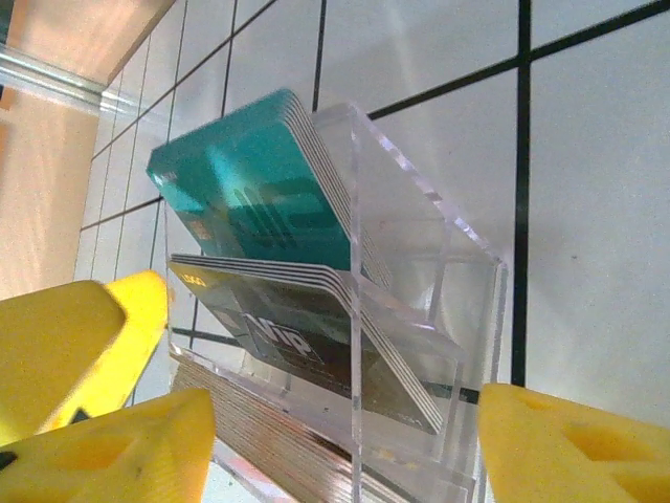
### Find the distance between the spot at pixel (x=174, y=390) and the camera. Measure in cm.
14.4 cm.

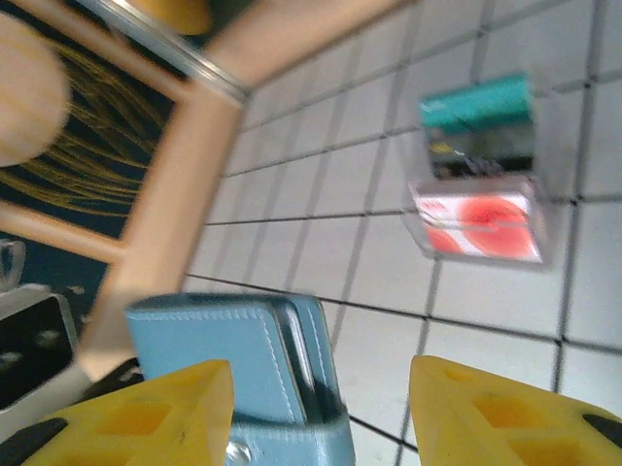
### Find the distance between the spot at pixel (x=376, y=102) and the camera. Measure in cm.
48.1 cm.

